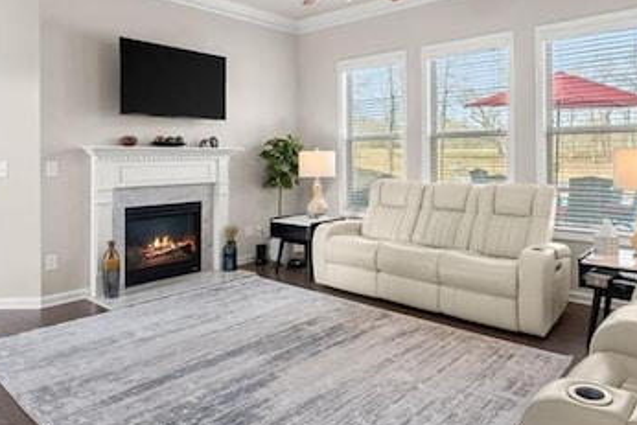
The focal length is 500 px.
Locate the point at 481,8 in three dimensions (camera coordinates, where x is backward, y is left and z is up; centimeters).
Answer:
(-466, -159, 200)

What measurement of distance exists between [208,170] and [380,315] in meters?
2.49

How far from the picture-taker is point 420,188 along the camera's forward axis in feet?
15.8

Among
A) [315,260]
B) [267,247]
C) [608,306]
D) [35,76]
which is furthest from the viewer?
[267,247]

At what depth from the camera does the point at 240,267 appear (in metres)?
5.81

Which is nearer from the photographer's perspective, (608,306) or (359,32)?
(608,306)

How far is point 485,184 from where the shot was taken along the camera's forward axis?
4548 millimetres

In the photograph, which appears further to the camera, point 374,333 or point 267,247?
point 267,247

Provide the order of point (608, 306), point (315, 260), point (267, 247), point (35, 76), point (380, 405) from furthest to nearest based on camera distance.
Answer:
point (267, 247)
point (315, 260)
point (35, 76)
point (608, 306)
point (380, 405)

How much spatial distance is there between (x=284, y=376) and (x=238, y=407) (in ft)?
1.29

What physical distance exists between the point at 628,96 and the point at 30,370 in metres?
4.69

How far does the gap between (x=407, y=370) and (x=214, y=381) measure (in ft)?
3.63

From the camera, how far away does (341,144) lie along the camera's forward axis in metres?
6.05

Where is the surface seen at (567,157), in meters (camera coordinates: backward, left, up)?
(-4.36, -2.21, 0.50)

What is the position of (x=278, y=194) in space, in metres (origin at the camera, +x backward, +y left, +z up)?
(-6.37, 0.49, 0.26)

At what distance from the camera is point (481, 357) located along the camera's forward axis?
3237mm

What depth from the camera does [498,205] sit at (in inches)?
166

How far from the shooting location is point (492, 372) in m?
3.03

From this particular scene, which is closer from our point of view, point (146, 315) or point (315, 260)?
point (146, 315)

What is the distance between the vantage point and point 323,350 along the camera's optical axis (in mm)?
3377

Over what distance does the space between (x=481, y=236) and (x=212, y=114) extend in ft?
9.94

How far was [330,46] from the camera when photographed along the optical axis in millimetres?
6008

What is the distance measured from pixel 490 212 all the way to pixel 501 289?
86 cm
